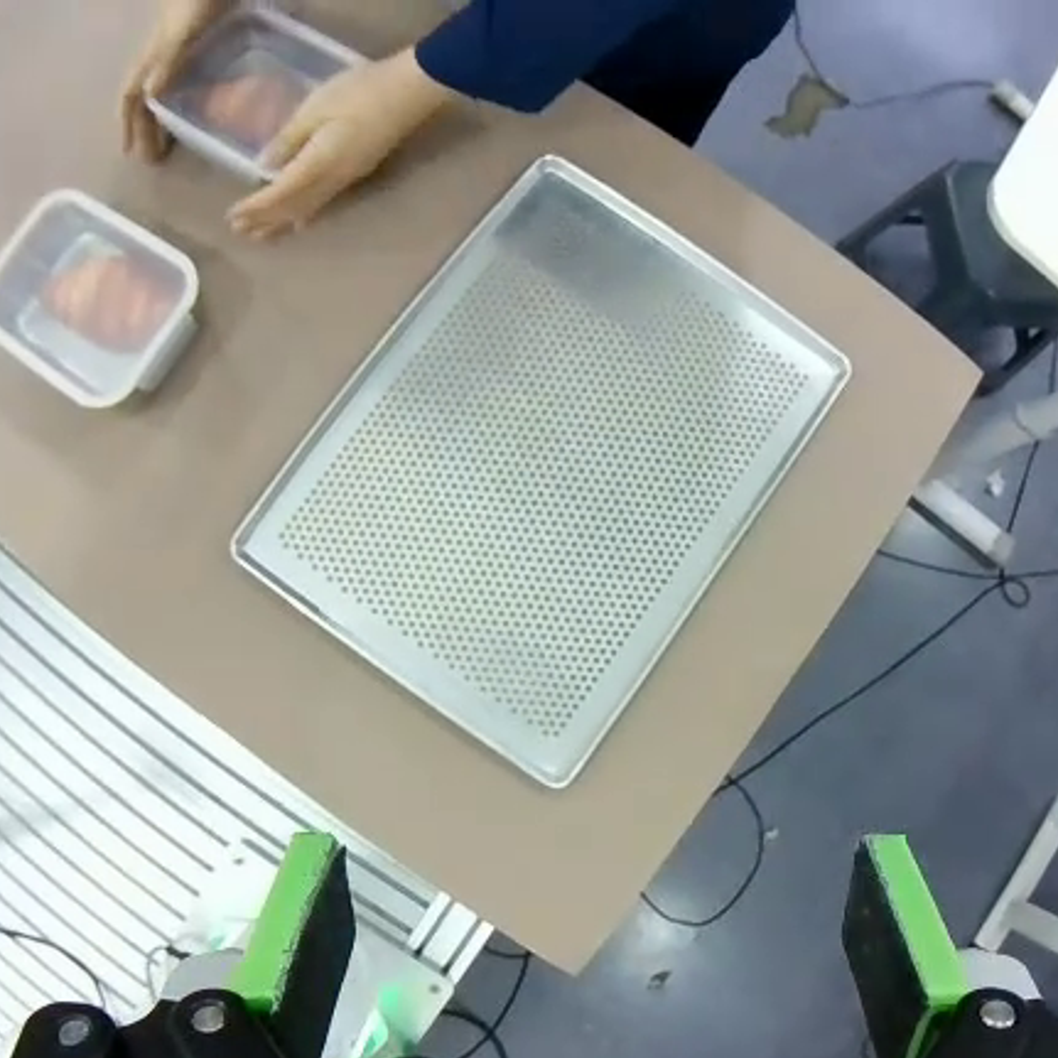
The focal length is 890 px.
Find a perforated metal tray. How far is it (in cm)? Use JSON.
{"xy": [526, 489], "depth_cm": 65.3}
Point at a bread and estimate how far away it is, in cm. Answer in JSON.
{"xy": [246, 109], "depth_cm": 60.6}
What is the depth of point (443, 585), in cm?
64.4
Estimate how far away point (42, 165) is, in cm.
62.5
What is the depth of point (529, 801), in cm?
64.3
